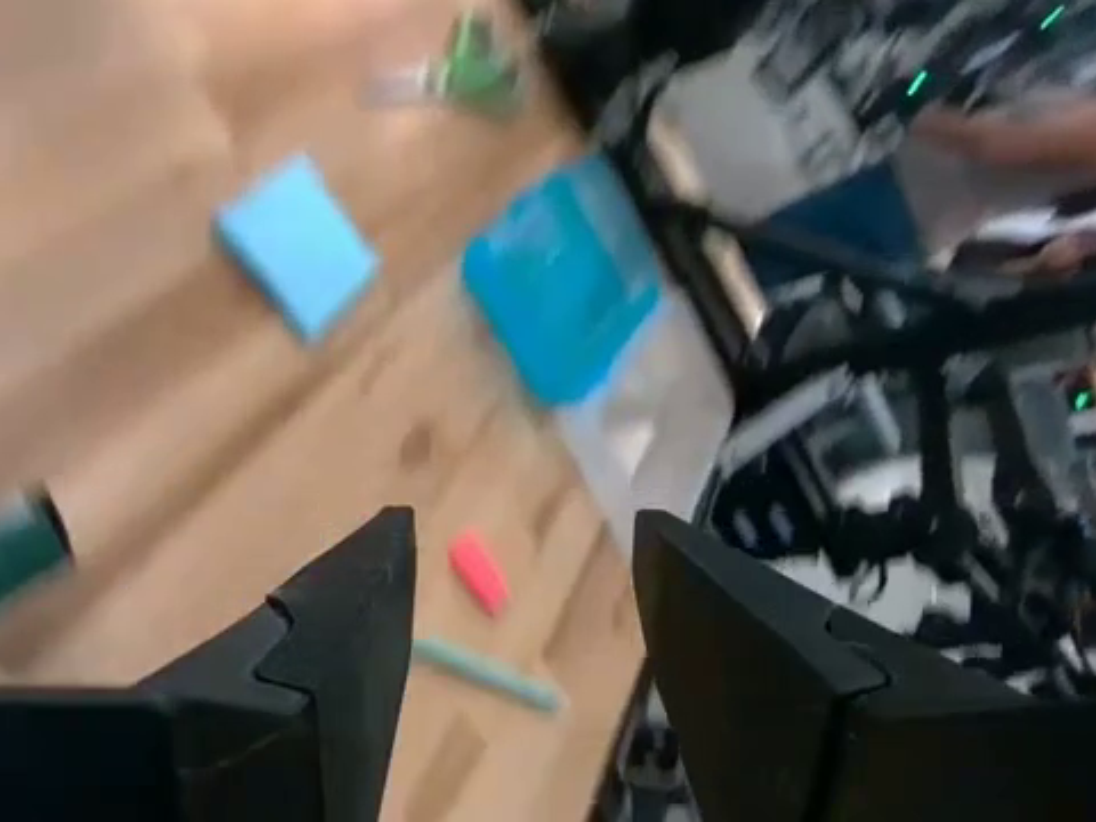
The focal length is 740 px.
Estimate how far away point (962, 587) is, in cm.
84.0
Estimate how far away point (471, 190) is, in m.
0.542
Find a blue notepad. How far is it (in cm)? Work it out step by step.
Location: (291, 236)
Edges: (256, 185), (343, 311)
Size in the image = √((343 − 256)² + (311 − 185)²) = 153 px
Actual size ≈ 8.0 cm
Depth = focal length × actual size / size in the image = 740 × 8.0 / 153 = 38.7 cm
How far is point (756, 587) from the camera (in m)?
0.078
